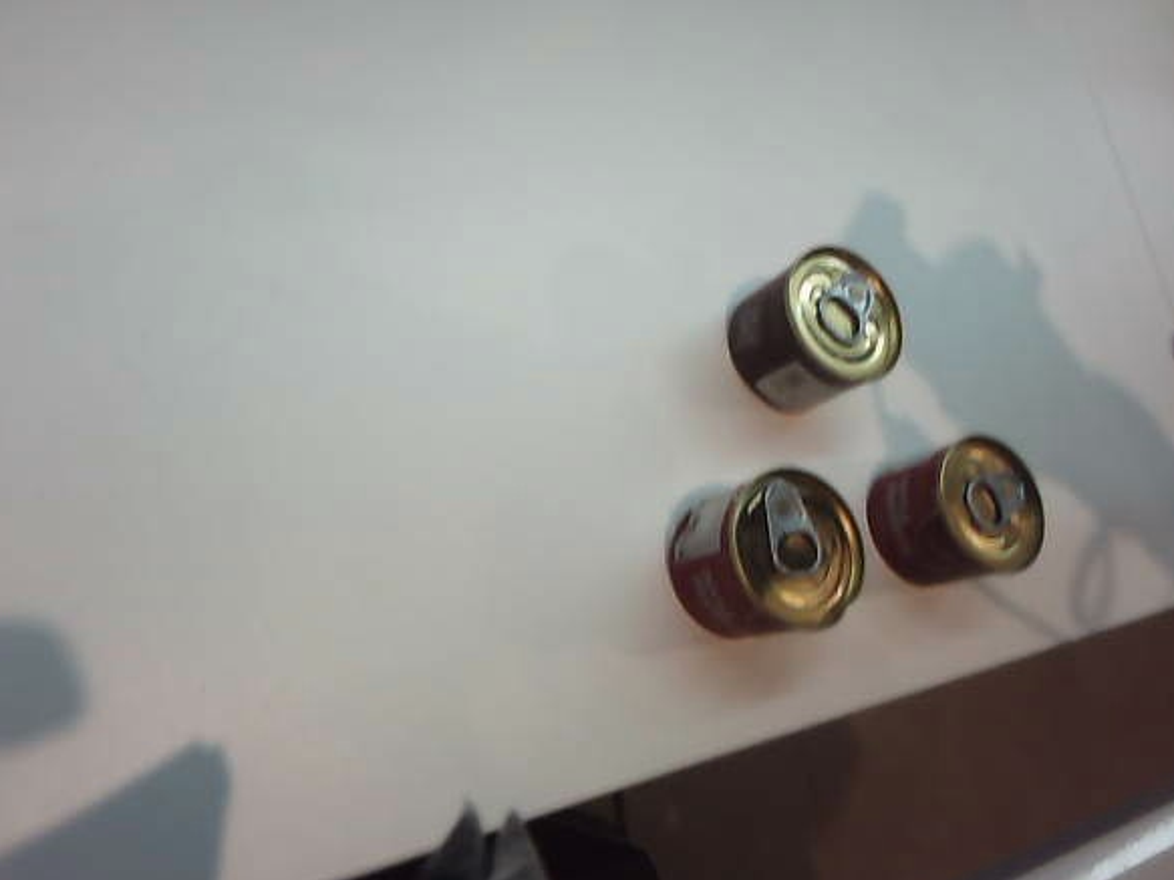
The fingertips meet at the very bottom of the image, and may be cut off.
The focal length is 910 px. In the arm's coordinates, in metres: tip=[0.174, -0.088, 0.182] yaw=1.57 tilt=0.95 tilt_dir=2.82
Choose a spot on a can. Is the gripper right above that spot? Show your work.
Can: at (816, 333)
Going straight down, the gripper lands at: (267, 844)
Gap right in the picture: about 0.154 m
Gap up in the picture: about 0.170 m
Picture right, in the arm's axes = (cos(yaw), sin(yaw)) = (cos(1.57), sin(1.57)) = (0.001, 1.000)
Picture up, in the arm's axes = (-sin(yaw), cos(yaw)) = (-1.000, 0.001)
Move = gap right * picture right + gap up * picture up = 0.154 * (0.001, 1.000) + 0.170 * (-1.000, 0.001) = (-0.170, 0.154) m
New position = tip + move = (0.174, -0.088) + (-0.170, 0.154) = (0.004, 0.066) m
Length of the move = sqrt((-0.170)^2 + 0.154^2) = 0.229 m
Lined up (within 0.02 m)? 0.229 >= 0.02, so no
